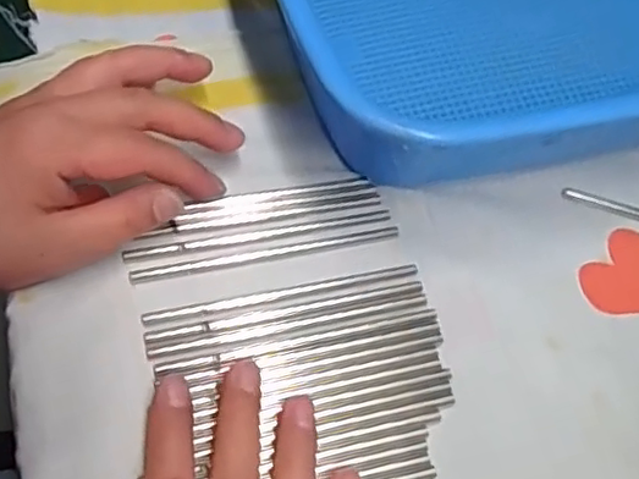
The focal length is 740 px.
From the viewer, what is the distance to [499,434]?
11.96 inches

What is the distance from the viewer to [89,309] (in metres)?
0.304

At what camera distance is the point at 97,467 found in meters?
0.276

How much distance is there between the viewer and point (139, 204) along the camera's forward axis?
29.9cm

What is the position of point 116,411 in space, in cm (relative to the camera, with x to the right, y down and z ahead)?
(-7.9, 6.7, 28.5)

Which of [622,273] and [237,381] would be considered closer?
[237,381]

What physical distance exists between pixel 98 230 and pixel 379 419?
0.137 metres

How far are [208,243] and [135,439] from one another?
88 mm

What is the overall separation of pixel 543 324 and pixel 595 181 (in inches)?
3.16

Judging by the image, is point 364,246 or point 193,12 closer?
point 364,246

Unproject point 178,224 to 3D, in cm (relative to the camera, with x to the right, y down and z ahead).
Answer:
(-6.2, -0.7, 32.2)

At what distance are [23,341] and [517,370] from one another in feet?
0.672

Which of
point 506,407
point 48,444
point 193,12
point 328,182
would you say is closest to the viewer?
point 48,444

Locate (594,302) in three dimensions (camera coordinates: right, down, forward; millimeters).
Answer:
(120, 27, 335)

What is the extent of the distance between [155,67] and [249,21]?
78 mm

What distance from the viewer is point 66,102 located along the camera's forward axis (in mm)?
294

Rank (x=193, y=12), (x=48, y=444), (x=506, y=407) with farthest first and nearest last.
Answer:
(x=193, y=12) > (x=506, y=407) > (x=48, y=444)

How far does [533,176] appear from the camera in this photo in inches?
14.14

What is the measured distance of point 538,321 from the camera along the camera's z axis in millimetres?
328

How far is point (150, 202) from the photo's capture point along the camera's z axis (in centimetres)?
30.1

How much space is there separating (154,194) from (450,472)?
161mm

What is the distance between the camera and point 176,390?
0.918 feet
